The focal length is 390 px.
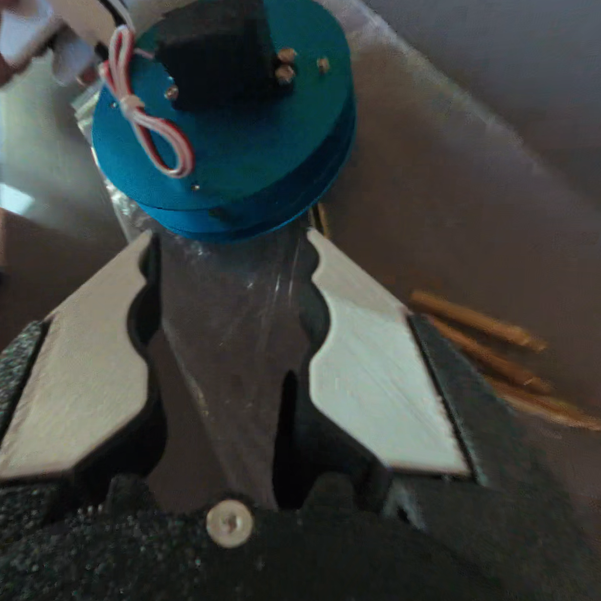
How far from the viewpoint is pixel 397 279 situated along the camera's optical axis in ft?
0.579

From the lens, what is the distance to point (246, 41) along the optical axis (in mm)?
132

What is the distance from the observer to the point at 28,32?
0.169 metres

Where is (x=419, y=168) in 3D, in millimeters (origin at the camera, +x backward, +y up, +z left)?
(-185, 61, -51)

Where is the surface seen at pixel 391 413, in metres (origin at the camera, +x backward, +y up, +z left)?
(-0.076, -0.019, -0.015)

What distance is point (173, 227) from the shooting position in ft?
0.552

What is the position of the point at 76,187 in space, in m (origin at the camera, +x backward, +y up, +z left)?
(-0.224, 0.073, 0.143)

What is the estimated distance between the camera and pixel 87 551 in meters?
0.047

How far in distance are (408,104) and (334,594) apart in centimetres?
19.8

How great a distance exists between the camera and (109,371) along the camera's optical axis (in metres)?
0.074

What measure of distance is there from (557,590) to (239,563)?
0.039 meters

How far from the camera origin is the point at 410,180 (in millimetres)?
185

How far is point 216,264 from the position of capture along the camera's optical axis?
19.4 cm

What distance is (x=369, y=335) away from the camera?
9.1 cm
